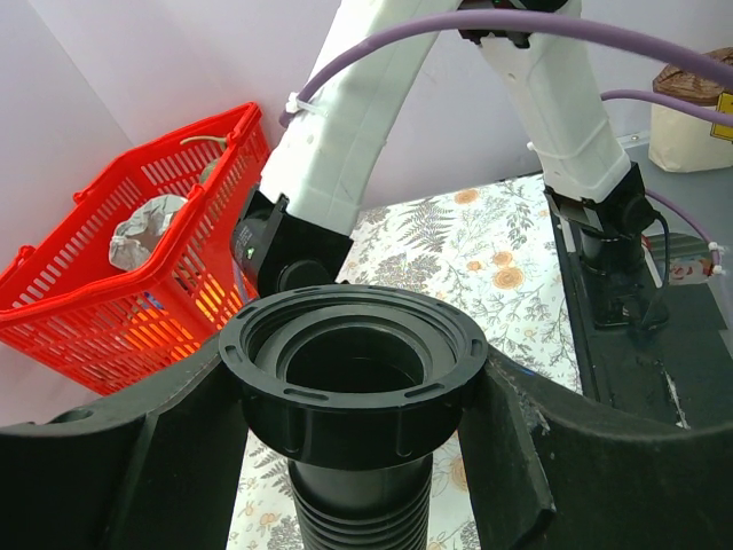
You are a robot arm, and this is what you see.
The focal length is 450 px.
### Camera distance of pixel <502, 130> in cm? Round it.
Depth: 75 cm.

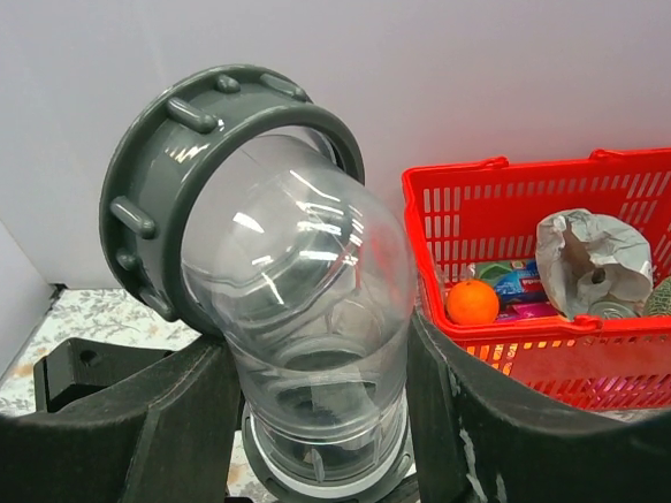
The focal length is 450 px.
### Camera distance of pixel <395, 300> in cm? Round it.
Depth: 11 cm.

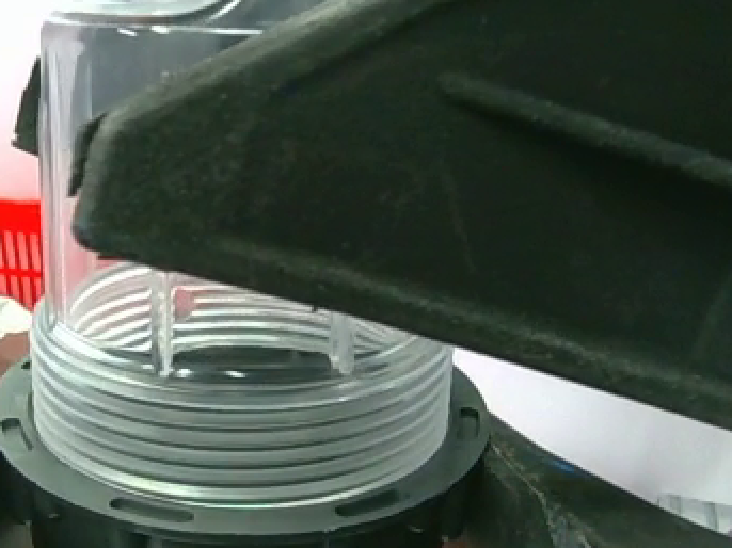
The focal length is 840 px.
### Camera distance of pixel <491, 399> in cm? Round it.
Depth: 83 cm.

